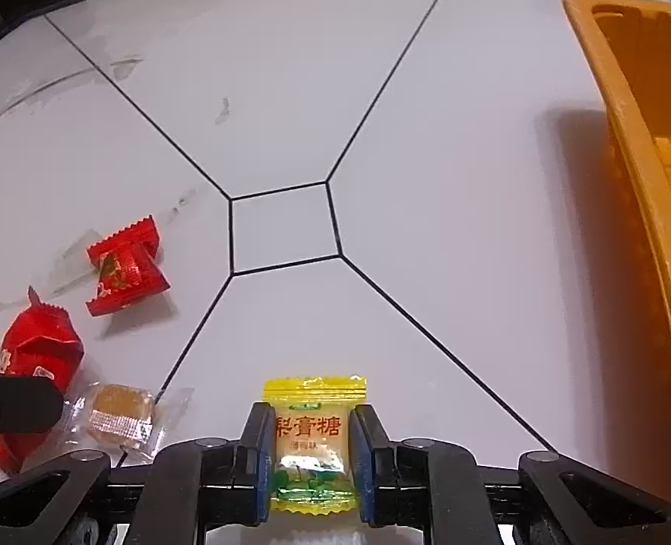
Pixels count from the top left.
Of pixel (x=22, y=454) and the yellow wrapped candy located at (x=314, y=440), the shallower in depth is the yellow wrapped candy located at (x=314, y=440).
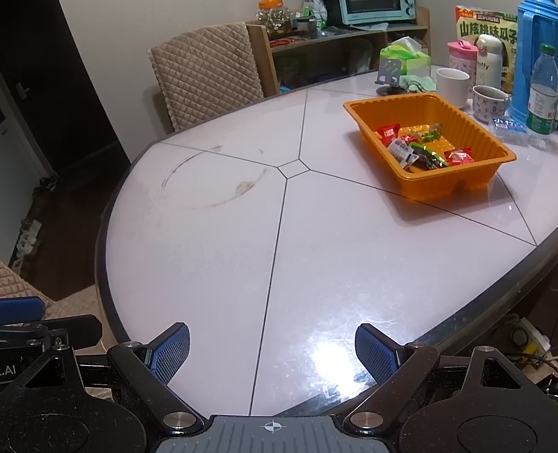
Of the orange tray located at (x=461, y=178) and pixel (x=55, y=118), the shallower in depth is the orange tray located at (x=461, y=178).
